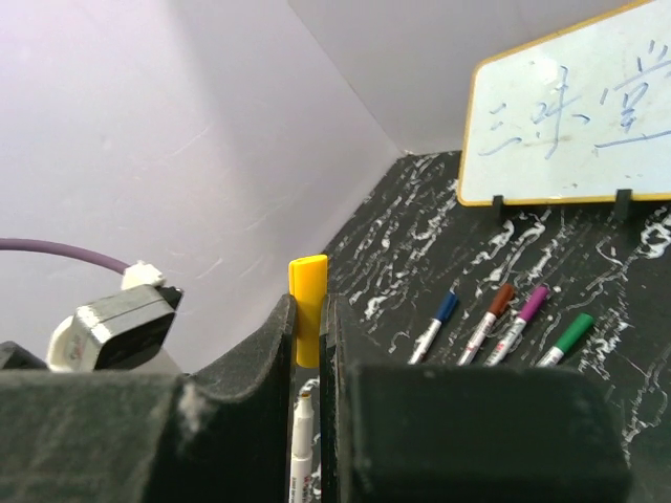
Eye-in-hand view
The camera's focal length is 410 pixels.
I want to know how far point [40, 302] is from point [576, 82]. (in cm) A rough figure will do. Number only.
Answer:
82
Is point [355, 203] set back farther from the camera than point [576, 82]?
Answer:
Yes.
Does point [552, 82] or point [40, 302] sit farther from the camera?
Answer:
point [40, 302]
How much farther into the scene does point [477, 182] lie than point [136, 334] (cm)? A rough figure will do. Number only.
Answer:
37
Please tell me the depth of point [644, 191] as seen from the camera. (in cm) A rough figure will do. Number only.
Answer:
40
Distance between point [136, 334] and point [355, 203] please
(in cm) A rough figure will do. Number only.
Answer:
74
